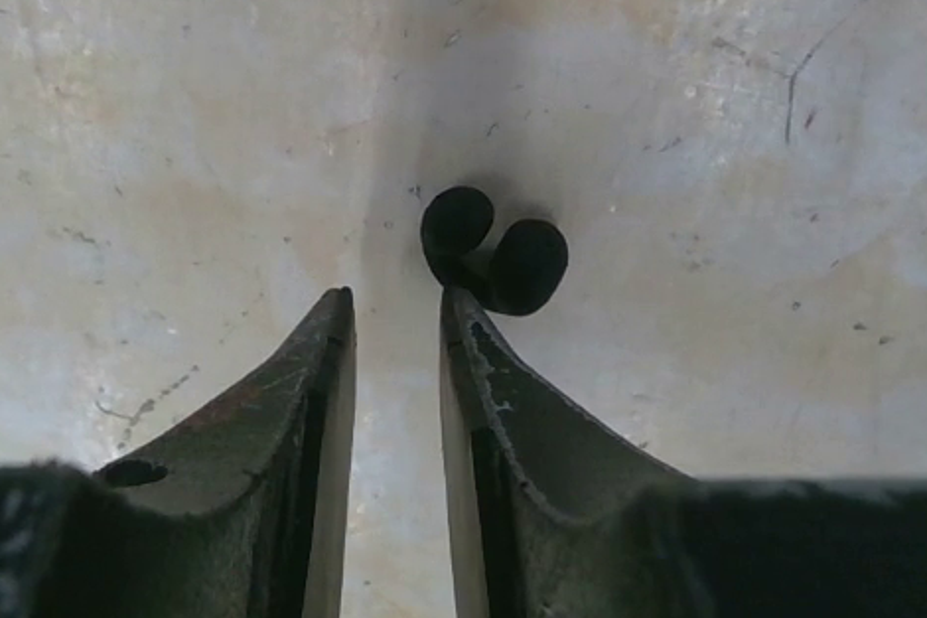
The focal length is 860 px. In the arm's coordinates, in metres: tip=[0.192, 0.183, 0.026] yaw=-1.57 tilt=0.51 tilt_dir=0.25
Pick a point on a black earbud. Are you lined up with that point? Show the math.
Black earbud: at (509, 277)
Spot straight below the gripper: (410, 262)
Gap right in the picture ≈ 0.019 m
Gap up in the picture ≈ 0.003 m
Picture right, in the arm's axes = (cos(yaw), sin(yaw)) = (cos(-1.57), sin(-1.57)) = (0.001, -1.000)
Picture up, in the arm's axes = (-sin(yaw), cos(yaw)) = (1.000, 0.001)
Move = gap right × picture right + gap up × picture up = 0.019 × (0.001, -1.000) + 0.003 × (1.000, 0.001) = (0.003, -0.019) m
Goal = tip + move = (0.192, 0.183) + (0.003, -0.019) = (0.195, 0.164) m
Length of the move = √(0.003² + (-0.019)²) = 0.019 m
Lined up (within 0.02 m)? 0.019 < 0.02, so yes
